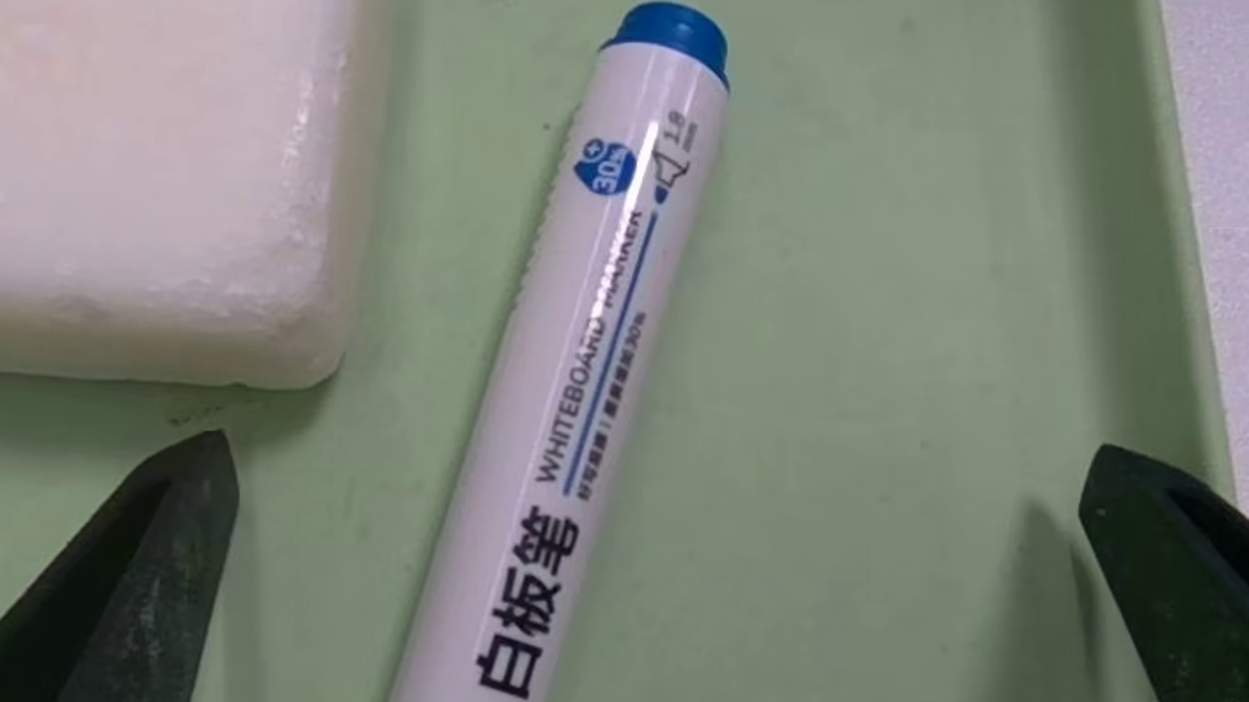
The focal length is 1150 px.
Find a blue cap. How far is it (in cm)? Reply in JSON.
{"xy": [671, 25], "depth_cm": 12.4}
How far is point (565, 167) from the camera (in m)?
0.123
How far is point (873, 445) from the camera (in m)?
0.133
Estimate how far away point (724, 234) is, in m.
0.136
